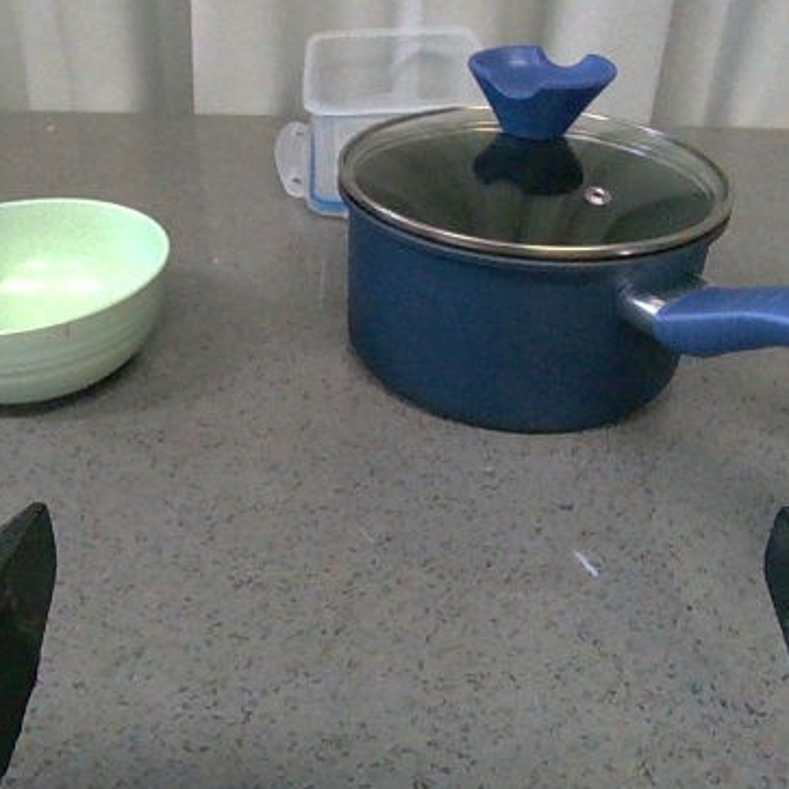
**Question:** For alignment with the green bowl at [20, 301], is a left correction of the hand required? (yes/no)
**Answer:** yes

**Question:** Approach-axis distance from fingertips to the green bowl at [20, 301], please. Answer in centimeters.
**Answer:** 31.6 centimeters

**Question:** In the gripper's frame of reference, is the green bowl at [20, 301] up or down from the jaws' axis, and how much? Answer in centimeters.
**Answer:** down by 13.8 centimeters

